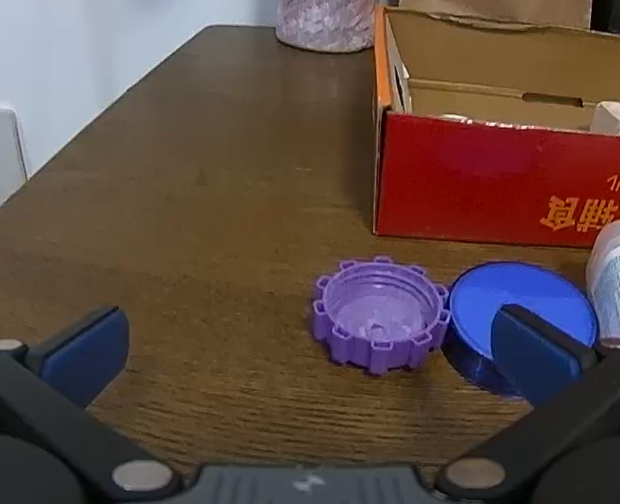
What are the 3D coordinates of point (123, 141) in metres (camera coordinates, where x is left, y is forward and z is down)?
(0.130, 0.377, -0.075)

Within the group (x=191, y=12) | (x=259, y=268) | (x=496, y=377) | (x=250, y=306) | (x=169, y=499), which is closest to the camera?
(x=169, y=499)

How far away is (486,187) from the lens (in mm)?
270

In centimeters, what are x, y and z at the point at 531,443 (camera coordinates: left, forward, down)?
(-3.0, 7.0, 2.7)

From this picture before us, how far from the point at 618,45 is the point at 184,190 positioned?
385 mm

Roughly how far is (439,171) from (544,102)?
0.257 m

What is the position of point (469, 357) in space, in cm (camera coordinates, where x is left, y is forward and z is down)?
(-6.2, 21.4, 4.2)

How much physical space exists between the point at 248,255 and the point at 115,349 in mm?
156

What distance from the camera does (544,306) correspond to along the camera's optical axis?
0.740ft

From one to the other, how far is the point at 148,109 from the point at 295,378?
0.285 m

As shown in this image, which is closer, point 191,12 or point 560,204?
point 560,204

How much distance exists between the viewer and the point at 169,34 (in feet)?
2.235

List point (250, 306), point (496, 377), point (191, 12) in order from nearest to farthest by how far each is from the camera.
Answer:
point (496, 377)
point (250, 306)
point (191, 12)

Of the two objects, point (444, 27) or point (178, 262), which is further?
point (444, 27)

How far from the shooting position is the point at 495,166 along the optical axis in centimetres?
26.2

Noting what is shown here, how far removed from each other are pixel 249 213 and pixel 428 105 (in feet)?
0.670

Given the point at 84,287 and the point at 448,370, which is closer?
the point at 448,370

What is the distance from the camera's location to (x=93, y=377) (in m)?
0.120

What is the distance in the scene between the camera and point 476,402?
0.210m

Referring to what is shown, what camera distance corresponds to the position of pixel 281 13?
21.86 inches

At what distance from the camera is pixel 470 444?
19.5cm

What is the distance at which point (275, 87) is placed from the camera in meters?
0.468

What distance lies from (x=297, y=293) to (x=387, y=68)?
0.451ft
